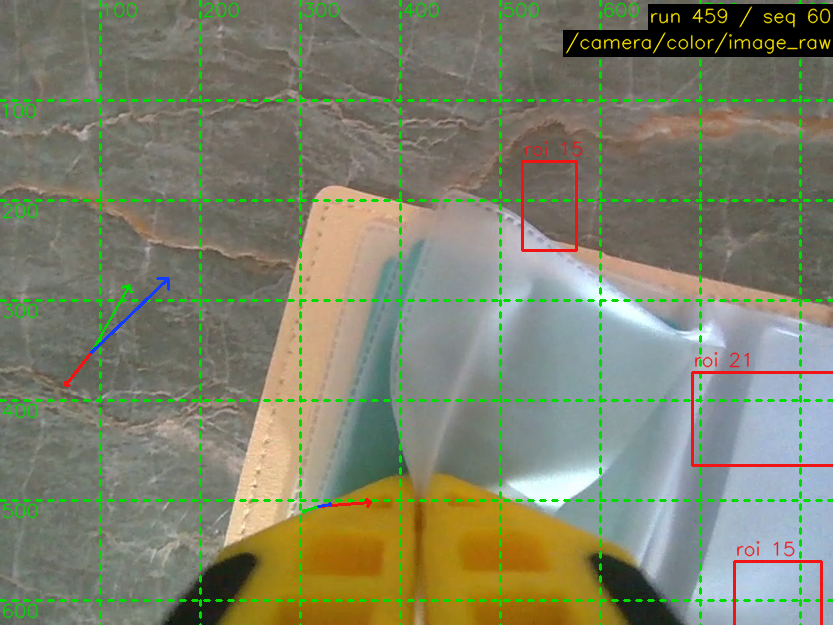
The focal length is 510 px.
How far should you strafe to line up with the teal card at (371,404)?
With respect to the gripper tips, the lateral displacement of the teal card at (371,404) is 0.4 in left.

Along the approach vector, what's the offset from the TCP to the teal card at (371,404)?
The approach-axis offset between the TCP and the teal card at (371,404) is 0.6 in.

